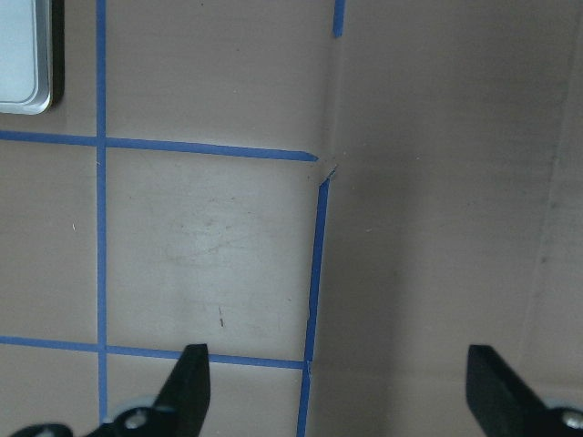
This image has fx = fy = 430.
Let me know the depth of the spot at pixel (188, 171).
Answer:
Approx. 44.9 cm.
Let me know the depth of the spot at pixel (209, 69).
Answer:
Approx. 42.6 cm.
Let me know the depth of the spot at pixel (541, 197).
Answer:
Approx. 44.7 cm.
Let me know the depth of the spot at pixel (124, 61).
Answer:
Approx. 42.6 cm.
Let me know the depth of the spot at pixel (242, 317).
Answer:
Approx. 48.1 cm.
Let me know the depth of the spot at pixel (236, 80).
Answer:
Approx. 42.8 cm.
